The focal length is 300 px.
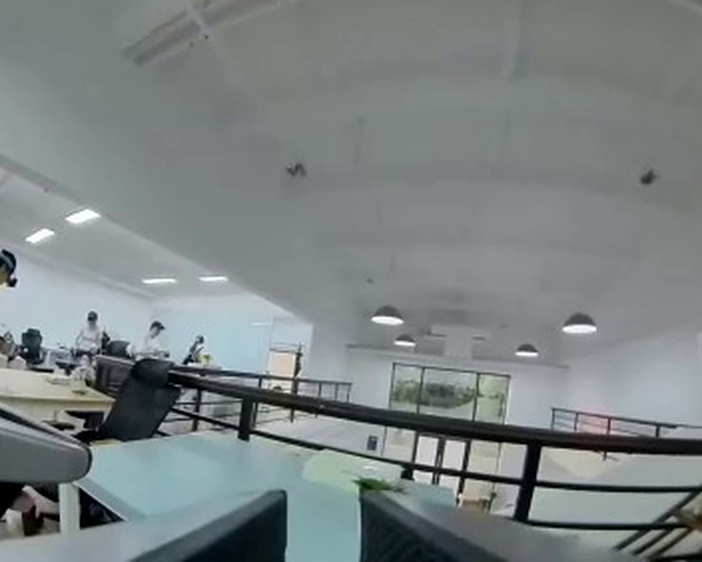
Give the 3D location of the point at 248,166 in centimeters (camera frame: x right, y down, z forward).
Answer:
(-122.6, -145.1, 359.8)

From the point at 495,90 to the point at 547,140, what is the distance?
82.2 centimetres

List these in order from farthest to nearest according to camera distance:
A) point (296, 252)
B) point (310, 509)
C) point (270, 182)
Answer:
point (296, 252)
point (270, 182)
point (310, 509)

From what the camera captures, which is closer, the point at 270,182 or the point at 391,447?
the point at 270,182

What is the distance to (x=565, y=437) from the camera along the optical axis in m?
1.012

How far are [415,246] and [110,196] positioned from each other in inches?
176.30

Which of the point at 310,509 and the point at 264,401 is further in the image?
the point at 264,401

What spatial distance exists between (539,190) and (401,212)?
1870mm

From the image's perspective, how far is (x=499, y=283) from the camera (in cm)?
592.0

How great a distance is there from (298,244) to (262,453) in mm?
4116

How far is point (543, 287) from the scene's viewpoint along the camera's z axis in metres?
5.586

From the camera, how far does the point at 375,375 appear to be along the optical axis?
6614 mm

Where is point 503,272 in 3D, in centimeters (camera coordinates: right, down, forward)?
(288.3, -24.4, 555.4)

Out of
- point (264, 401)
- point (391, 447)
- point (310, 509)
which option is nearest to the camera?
point (310, 509)

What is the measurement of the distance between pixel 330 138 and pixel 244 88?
104.4cm

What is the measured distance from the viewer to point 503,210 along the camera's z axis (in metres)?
4.031

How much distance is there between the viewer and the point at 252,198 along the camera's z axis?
377.0 cm

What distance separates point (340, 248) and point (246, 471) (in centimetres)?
504.8

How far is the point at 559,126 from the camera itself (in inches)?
102.54

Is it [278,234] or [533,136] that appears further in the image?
[278,234]

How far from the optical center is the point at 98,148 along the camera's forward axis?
1.874m

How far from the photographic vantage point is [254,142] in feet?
11.231

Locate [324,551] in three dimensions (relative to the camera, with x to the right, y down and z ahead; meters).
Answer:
(-0.045, 0.562, 0.471)
